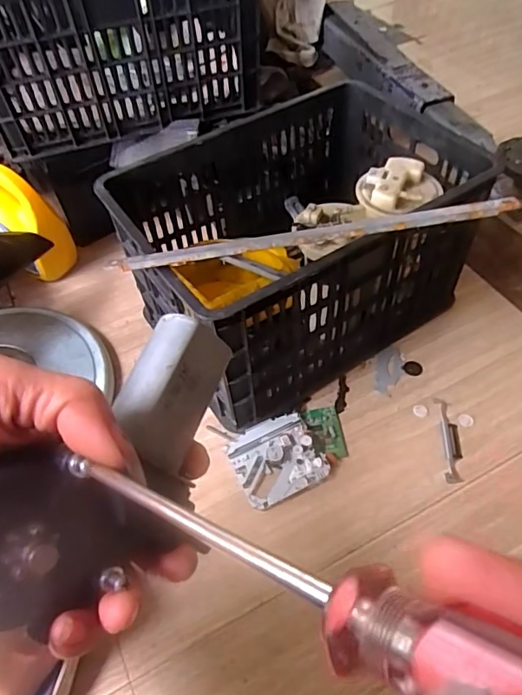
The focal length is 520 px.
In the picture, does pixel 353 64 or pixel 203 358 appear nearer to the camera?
pixel 203 358

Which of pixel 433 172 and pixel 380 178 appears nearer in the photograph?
pixel 380 178

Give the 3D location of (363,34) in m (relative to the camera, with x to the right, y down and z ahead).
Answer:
(0.269, -0.820, 1.356)

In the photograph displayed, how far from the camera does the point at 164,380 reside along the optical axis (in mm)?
215

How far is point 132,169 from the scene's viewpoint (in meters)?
0.765

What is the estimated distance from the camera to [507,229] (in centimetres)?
106.7

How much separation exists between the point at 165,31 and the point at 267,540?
100.2cm

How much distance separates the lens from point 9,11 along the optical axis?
0.707 m

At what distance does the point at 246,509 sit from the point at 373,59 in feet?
3.724

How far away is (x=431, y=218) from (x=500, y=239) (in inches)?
22.09

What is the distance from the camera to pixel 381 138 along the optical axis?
35.14 inches

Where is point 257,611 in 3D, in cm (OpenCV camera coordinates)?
(-0.5, 31.9, 62.6)

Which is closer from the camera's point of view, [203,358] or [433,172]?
[203,358]

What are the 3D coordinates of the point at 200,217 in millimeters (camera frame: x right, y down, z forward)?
(-105, -227, 901)

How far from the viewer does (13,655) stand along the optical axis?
1.711ft

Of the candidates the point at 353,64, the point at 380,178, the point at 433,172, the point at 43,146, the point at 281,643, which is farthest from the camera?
the point at 353,64

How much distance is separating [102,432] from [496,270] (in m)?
0.938

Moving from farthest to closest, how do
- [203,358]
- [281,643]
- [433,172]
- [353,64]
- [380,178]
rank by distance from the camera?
[353,64] → [433,172] → [380,178] → [281,643] → [203,358]

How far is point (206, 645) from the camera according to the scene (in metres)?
0.618

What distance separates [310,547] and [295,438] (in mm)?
152

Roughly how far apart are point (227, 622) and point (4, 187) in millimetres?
786

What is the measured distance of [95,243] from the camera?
1.072 meters

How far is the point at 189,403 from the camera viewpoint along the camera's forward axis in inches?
8.78
